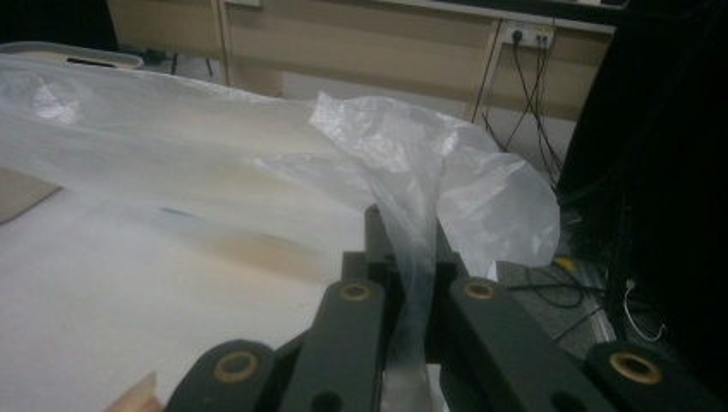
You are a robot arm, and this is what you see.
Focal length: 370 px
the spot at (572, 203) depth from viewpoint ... 4.3 feet
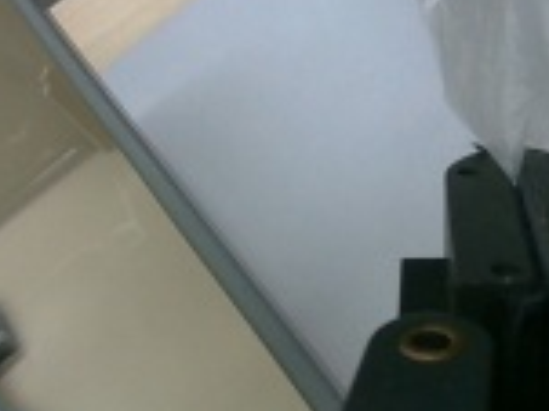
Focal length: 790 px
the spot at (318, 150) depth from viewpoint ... 0.9 feet
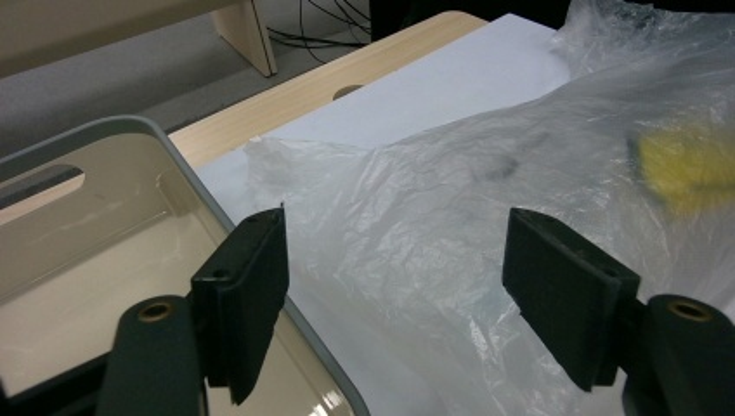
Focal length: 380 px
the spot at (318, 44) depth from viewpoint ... 6.1 feet
